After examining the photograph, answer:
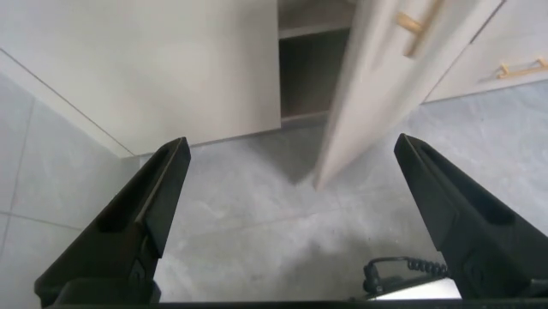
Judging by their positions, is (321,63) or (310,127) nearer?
(321,63)

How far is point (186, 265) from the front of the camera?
0.716m

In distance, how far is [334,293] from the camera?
0.679 meters

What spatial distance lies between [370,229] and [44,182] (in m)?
0.717

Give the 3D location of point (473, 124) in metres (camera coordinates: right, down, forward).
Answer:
(0.646, -0.111, 0.878)

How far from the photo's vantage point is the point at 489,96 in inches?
36.57

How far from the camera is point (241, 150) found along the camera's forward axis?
32.98 inches

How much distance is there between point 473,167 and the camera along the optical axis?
81.6cm

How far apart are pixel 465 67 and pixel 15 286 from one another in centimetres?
95.7

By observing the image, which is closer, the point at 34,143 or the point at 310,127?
the point at 34,143

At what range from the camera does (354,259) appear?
2.331 ft

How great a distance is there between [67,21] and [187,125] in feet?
0.996

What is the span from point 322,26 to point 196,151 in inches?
20.85

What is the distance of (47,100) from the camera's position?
464 mm

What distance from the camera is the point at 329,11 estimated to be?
46.9 centimetres

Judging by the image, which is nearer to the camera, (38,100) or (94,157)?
(38,100)

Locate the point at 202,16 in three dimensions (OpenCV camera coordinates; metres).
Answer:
(-0.101, -0.204, 0.397)

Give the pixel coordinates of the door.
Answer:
(376, 87)
